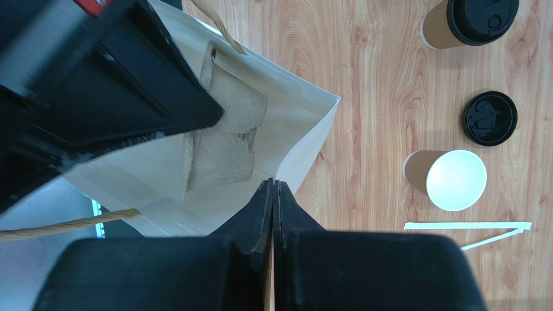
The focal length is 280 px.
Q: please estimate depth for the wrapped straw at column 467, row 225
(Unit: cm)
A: About 50.0 cm
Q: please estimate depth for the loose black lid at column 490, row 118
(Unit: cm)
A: About 47.3 cm
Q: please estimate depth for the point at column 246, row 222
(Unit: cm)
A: About 8.9 cm
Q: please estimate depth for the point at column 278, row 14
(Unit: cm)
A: About 42.8 cm
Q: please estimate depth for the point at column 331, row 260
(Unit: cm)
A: About 3.2 cm
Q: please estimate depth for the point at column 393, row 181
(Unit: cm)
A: About 48.0 cm
